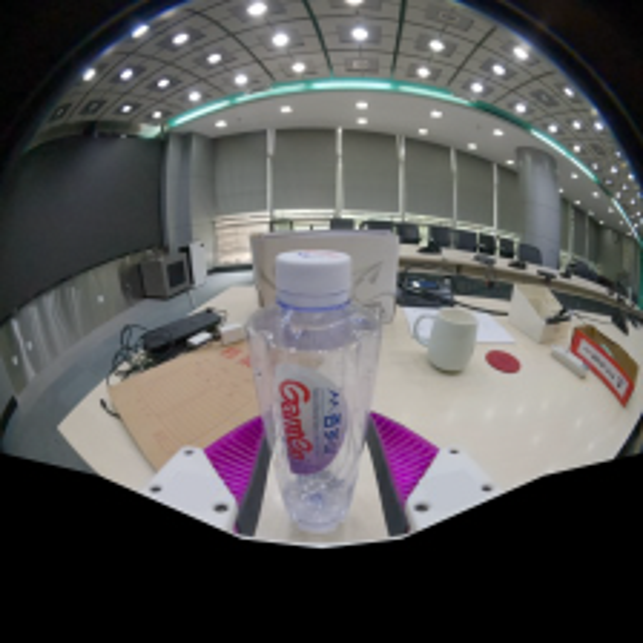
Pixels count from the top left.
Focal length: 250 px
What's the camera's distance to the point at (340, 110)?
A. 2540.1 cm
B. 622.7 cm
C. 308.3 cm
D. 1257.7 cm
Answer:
C
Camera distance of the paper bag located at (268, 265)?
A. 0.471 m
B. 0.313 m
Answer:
A
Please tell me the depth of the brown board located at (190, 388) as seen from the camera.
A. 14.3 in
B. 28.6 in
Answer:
A
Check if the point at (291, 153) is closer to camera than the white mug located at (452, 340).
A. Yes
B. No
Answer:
B
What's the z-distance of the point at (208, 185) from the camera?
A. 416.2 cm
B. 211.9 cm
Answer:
A
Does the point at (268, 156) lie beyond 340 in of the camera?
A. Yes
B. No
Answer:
B
